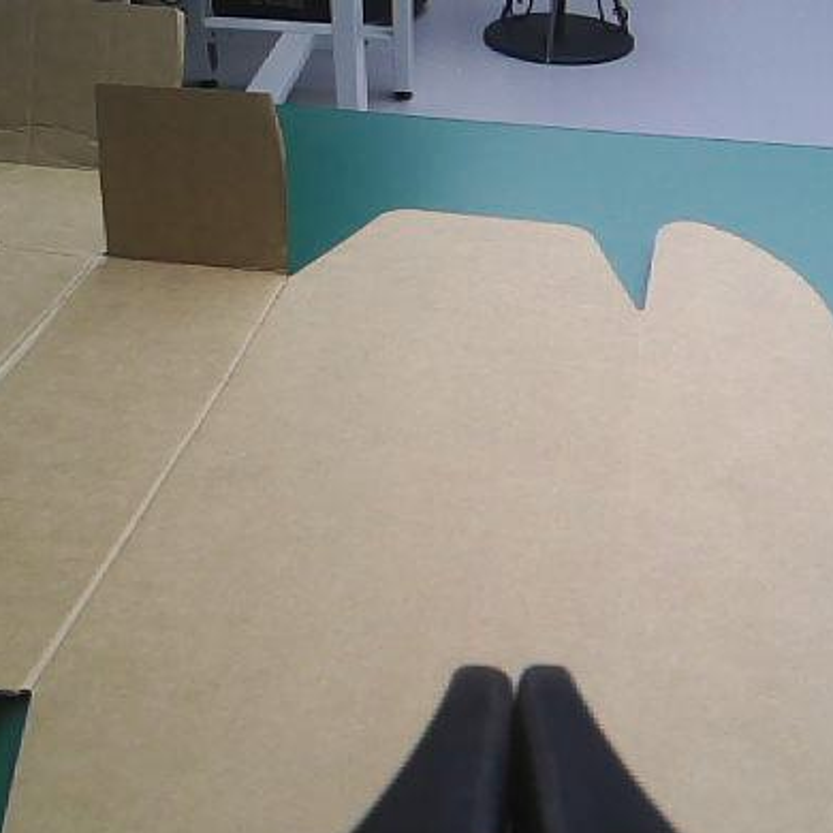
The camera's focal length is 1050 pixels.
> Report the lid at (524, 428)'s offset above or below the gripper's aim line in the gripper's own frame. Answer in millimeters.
72 mm down
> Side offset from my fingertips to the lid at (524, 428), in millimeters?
8 mm right
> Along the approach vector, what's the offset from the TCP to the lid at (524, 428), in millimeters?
Approximately 322 mm
